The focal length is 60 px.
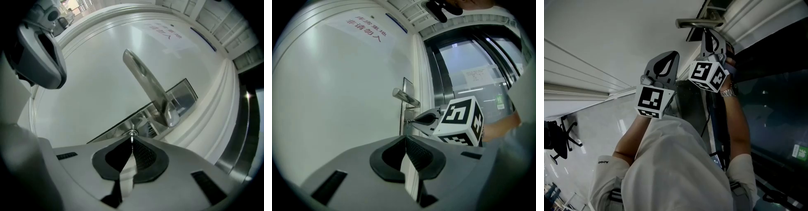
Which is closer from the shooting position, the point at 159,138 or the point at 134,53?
the point at 159,138

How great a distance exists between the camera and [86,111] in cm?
14.4

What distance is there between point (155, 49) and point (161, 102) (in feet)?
0.65

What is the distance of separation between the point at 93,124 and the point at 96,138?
36 mm

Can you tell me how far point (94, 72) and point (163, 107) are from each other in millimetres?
196

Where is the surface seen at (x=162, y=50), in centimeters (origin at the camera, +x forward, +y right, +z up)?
(15.0, 9.7, 17.5)

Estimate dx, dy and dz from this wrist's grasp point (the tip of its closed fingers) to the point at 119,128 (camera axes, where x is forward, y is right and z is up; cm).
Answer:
(2.3, -2.1, 0.3)

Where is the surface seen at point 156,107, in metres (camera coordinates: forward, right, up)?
(0.079, 0.032, -0.002)

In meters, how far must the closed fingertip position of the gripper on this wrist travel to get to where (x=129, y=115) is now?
0.04

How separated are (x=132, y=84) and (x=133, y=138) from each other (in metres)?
0.12

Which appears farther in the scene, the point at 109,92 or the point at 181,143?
the point at 109,92

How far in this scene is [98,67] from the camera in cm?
15.5

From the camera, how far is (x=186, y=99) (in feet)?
0.42

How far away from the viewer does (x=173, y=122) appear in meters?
0.07

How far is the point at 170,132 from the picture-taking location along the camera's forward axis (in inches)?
4.82

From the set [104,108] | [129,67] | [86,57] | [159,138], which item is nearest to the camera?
[129,67]

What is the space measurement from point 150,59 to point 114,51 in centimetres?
11.7

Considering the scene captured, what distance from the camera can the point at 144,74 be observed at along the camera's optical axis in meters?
0.07

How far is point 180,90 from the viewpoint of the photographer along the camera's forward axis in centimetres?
13.1

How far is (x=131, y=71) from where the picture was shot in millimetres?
84

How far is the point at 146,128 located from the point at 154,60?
0.18 m

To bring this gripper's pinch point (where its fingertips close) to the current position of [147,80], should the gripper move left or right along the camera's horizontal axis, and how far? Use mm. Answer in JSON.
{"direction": "right", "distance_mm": 25}

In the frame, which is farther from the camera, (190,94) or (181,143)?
(190,94)

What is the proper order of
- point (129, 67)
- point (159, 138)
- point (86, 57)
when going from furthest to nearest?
point (86, 57) > point (159, 138) > point (129, 67)

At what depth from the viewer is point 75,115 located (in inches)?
5.70

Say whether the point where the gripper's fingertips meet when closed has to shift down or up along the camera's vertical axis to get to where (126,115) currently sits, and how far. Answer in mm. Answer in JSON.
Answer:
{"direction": "up", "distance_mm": 32}

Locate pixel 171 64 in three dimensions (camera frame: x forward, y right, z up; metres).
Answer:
(0.143, 0.113, 0.117)
